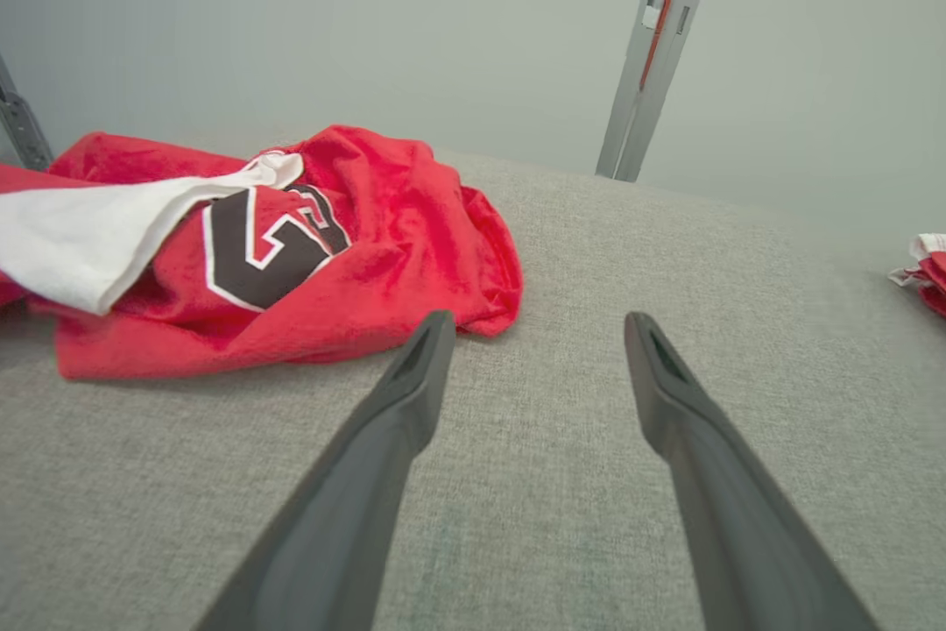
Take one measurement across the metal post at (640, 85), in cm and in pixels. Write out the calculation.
Actual size ≈ 7.6 cm
Edges: (620, 78), (666, 94)
Size in pixels = √((666 - 620)² + (94 - 78)²) = 49 px
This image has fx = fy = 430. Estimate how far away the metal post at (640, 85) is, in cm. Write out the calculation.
Distance from the camera = focal length × actual size / size in pixels = 430 × 7.6 / 49 = 66.7 cm
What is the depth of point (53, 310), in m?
0.167
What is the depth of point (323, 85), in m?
0.669
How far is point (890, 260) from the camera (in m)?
0.361
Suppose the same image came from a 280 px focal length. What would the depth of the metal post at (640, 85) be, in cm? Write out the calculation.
Distance from the camera = focal length × actual size / size in pixels = 280 × 7.6 / 49 = 43.4 cm
